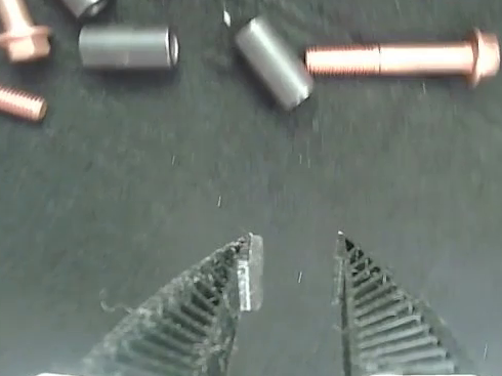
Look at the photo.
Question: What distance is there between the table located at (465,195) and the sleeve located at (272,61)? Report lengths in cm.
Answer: 10.7 centimetres.

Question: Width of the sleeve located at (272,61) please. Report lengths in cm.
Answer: 1.7 centimetres.

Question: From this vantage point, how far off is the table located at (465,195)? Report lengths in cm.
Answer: 21.3 centimetres.

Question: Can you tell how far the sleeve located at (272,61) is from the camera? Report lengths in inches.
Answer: 7.3 inches.

